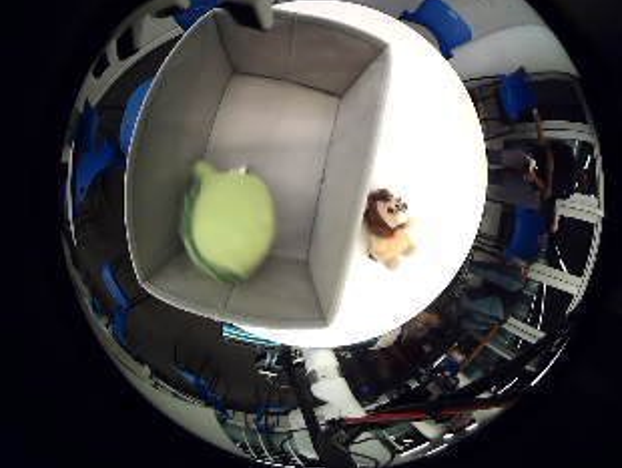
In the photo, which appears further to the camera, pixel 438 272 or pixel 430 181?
pixel 438 272

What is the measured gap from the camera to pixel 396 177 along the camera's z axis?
274mm

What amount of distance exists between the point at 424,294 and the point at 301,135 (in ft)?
1.922

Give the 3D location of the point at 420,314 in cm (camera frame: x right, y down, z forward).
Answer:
(86.6, 73.5, 102.0)

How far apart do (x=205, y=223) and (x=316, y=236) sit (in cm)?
15.3

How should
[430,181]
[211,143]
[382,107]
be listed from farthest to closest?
[430,181]
[211,143]
[382,107]

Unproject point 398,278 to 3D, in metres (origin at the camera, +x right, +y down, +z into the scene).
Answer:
(0.226, 0.128, 0.366)

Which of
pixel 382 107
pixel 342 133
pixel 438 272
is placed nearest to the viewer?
pixel 382 107

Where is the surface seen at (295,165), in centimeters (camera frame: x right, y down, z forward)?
(-2.7, -11.1, 23.3)

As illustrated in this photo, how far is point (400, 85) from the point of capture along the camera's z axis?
198 mm

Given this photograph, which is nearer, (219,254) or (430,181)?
(219,254)

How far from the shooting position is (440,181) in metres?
0.294

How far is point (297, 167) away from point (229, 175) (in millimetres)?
113

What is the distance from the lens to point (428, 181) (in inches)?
11.36

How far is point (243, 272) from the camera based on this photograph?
180 mm

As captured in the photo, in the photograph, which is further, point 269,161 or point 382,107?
point 269,161

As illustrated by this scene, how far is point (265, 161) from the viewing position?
0.740 feet

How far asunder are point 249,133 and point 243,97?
71 mm

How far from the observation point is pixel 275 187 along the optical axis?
0.242m

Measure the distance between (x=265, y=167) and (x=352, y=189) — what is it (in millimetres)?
164

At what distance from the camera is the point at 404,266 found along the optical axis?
0.356 metres

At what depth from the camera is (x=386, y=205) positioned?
0.234 meters

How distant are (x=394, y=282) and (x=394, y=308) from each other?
112 mm
